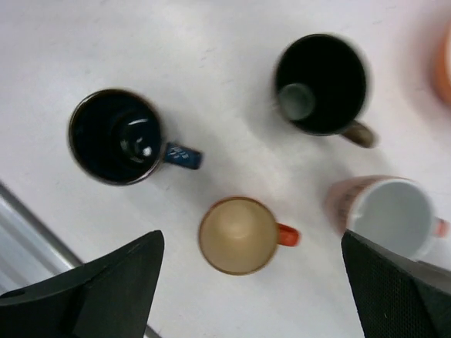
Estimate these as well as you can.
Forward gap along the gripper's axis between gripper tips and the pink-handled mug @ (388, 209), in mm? 57 mm
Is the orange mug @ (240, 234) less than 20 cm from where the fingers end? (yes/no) yes
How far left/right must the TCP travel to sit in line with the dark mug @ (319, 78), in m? 0.056 m to the right
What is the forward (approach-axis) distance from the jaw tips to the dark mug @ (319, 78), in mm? 149 mm
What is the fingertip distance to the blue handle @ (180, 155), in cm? 8.8 cm
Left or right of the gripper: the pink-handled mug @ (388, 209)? right
